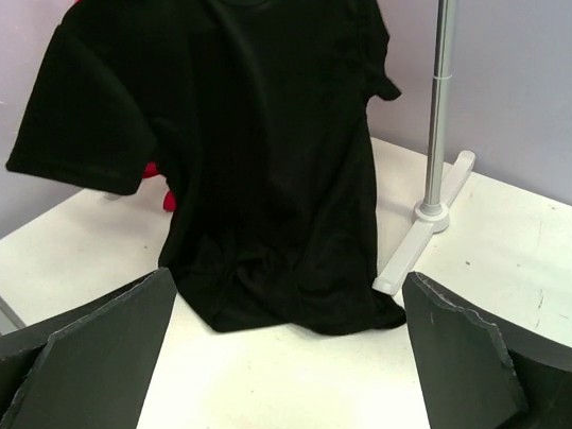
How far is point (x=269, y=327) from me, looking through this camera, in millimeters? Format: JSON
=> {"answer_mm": 578}
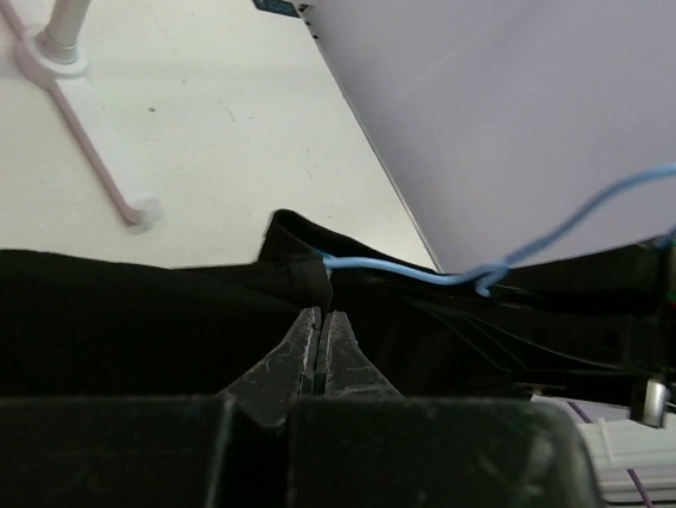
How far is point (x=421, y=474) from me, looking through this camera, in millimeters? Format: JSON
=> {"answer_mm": 30}
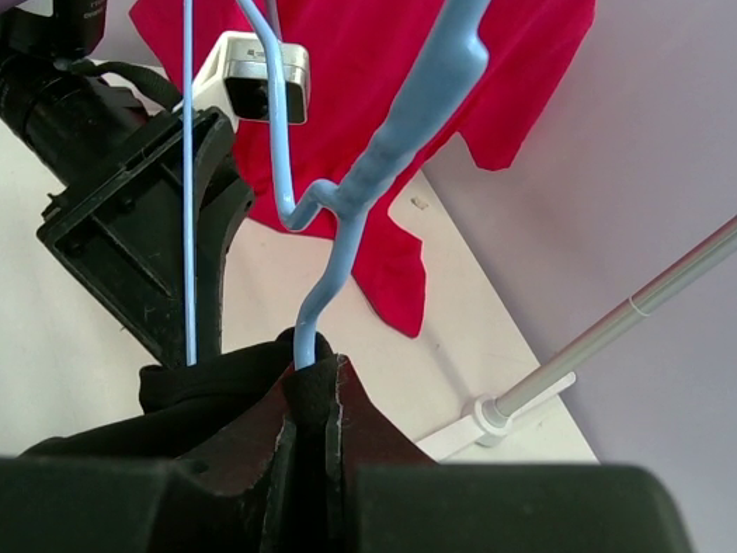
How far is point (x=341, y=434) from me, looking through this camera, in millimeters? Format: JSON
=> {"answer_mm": 87}
